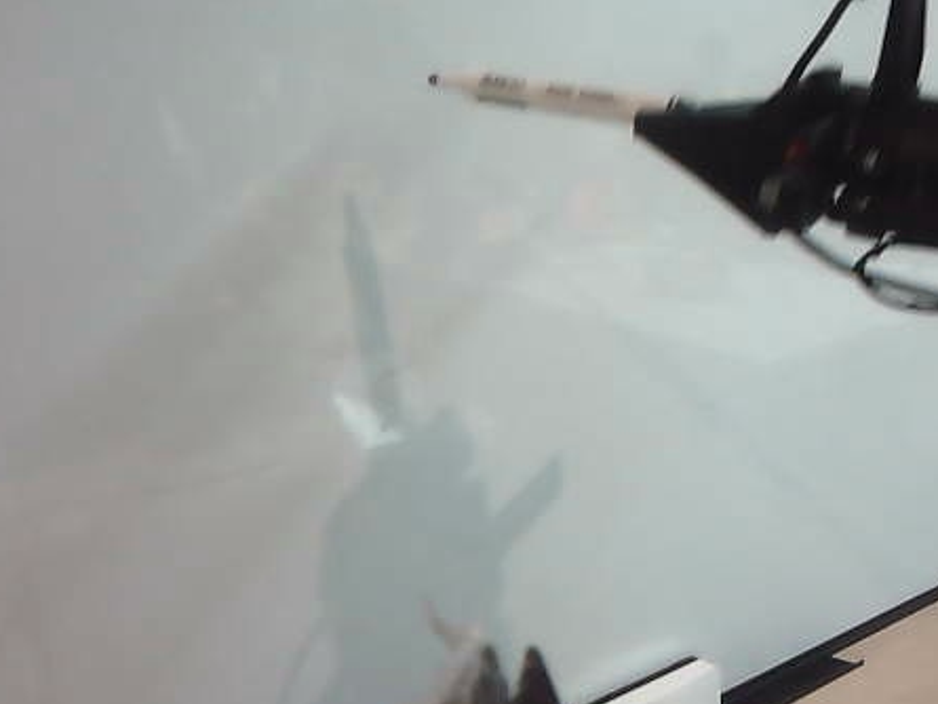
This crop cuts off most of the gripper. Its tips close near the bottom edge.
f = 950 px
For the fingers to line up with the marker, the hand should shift 0.018 m right.
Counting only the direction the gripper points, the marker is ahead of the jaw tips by 0.356 m.
